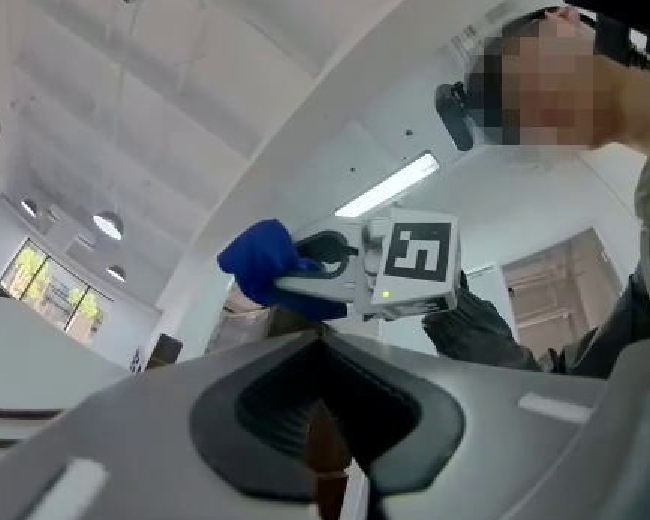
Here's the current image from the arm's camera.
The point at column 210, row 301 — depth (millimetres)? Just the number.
2573
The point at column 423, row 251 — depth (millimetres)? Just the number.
183
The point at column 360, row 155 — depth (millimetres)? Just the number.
2644
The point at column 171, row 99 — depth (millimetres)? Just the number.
2100
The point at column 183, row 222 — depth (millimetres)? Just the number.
3907
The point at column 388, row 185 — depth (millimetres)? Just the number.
2008
